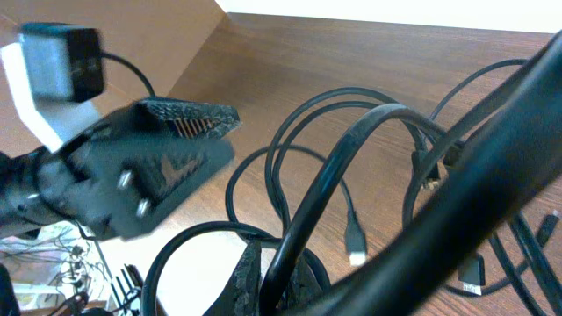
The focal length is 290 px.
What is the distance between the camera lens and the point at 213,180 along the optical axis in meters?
0.65

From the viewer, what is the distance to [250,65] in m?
0.76

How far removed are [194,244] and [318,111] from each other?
375 mm

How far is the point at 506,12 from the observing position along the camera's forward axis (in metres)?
0.41

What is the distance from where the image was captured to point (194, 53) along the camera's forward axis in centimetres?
94.7

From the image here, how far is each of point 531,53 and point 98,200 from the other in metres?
0.55

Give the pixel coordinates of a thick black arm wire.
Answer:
(492, 158)

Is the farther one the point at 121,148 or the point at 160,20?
the point at 160,20

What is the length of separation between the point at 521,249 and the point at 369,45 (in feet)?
1.39

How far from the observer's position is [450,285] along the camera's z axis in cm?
34.2

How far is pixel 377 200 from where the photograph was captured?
0.43 meters

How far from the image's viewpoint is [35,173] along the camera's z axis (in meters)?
0.18

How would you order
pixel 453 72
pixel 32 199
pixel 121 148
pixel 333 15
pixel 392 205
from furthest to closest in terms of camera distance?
pixel 333 15, pixel 453 72, pixel 392 205, pixel 32 199, pixel 121 148

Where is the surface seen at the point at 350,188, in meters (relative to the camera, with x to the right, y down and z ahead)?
(0.117, 0.051, 0.464)

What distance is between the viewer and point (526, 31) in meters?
0.42

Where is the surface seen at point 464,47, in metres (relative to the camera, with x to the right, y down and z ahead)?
(0.302, -0.177, 0.458)

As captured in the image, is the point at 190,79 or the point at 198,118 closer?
the point at 198,118

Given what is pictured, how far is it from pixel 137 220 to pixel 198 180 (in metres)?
0.04
